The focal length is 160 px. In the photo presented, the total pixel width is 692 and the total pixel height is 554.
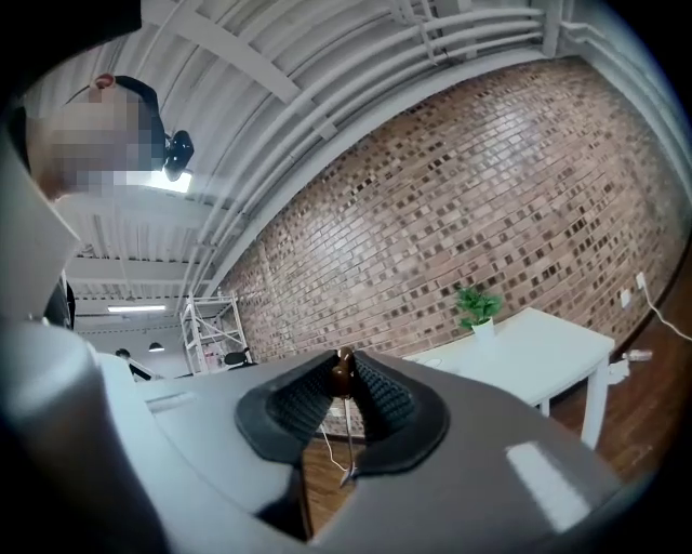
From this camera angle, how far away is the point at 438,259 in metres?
0.87

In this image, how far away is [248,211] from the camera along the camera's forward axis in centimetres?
188.0

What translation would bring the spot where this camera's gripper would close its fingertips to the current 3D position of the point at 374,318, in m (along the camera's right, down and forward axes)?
(0.190, 0.251, 0.944)

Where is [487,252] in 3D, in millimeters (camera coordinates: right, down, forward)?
(768, -111, 731)

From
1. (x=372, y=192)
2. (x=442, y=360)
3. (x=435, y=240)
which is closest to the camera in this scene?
(x=442, y=360)

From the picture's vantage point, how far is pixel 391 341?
987 millimetres

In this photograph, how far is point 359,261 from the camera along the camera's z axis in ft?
3.67

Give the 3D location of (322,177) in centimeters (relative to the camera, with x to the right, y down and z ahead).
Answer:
(-21.4, -84.1, 132.2)

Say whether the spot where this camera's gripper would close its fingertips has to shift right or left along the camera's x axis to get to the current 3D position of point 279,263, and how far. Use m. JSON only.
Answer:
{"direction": "left", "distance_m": 0.662}

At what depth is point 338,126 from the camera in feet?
4.12

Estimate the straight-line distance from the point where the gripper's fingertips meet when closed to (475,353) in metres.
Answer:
0.81

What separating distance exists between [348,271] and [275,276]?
0.85 metres

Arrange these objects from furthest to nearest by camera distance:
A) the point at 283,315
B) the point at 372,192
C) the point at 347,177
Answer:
the point at 283,315, the point at 347,177, the point at 372,192

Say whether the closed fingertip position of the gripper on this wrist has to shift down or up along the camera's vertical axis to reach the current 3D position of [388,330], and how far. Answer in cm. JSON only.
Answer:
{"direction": "down", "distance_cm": 31.8}

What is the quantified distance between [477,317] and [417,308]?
0.34 m

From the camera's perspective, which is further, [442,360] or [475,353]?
[442,360]

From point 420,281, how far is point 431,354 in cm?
42.2

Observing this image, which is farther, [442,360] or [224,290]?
[224,290]

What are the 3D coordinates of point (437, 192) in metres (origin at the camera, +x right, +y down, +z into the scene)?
(0.554, -0.495, 0.867)

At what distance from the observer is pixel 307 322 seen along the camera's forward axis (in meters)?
1.34

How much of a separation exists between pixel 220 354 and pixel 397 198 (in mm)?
2530

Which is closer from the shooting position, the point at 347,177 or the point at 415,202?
the point at 415,202

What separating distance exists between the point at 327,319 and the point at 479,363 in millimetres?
1012

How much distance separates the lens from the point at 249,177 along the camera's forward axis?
1.40m

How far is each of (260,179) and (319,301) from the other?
1271 millimetres

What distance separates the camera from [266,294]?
1649mm

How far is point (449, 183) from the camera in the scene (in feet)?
2.72
